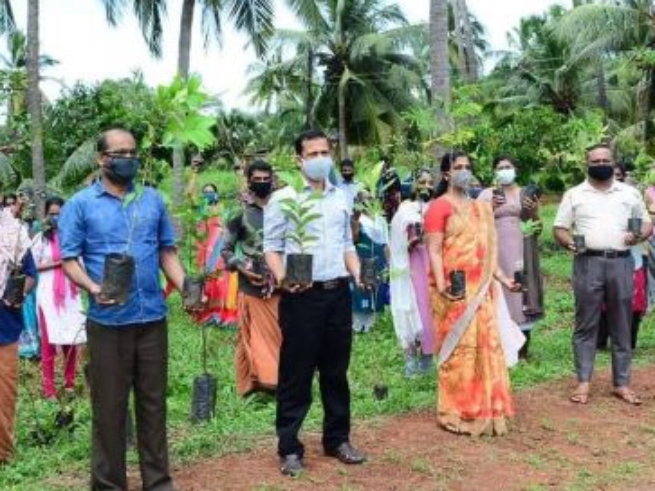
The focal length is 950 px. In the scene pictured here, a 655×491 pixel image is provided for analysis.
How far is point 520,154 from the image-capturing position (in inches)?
735

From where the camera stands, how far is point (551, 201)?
3716 cm

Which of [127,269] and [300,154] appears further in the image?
[300,154]

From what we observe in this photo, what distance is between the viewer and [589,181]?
7.10 metres

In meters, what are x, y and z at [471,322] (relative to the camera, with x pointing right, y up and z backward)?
(0.92, -0.49, -6.07)

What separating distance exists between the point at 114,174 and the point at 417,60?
86.5 feet

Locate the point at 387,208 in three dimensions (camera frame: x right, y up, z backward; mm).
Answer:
(615, 382, -9860)

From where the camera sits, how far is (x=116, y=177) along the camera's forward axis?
4.53 metres

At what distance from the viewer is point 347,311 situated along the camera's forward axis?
523cm

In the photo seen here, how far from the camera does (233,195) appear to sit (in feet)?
25.2

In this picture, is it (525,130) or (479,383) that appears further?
(525,130)

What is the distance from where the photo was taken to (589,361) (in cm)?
700

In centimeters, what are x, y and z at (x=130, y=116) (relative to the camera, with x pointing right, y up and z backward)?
(-103, 68, -494)

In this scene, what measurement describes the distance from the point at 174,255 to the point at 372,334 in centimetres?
546

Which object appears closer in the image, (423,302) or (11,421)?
(11,421)

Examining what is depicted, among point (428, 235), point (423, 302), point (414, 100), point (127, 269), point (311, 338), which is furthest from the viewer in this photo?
point (414, 100)

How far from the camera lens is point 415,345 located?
762 cm

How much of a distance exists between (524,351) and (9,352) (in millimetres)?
4962

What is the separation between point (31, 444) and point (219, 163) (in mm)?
4350

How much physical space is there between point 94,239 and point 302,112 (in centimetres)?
2724

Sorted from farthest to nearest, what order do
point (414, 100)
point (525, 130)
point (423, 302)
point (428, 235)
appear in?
point (414, 100) > point (525, 130) > point (423, 302) > point (428, 235)

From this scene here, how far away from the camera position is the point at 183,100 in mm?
4691

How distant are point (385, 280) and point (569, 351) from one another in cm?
193
